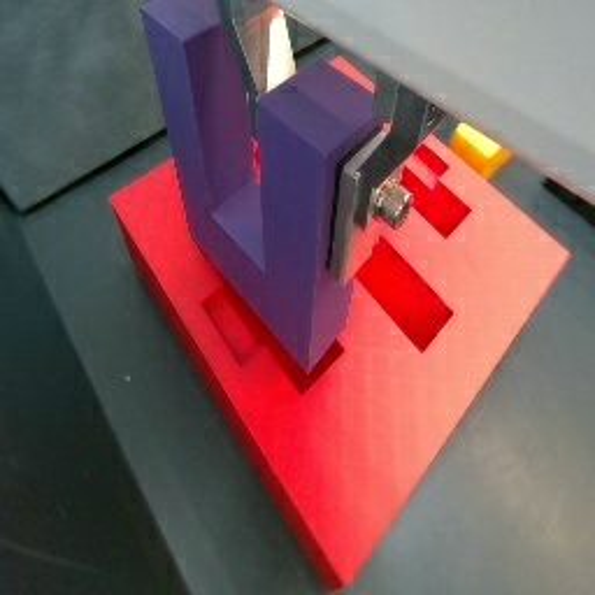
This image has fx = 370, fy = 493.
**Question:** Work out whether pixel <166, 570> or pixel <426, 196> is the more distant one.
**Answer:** pixel <426, 196>

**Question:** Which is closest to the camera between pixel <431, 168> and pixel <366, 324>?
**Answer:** pixel <366, 324>

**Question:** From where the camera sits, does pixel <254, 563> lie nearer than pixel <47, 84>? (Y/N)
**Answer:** Y

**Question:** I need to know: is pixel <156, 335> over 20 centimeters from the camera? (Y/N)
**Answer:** Y

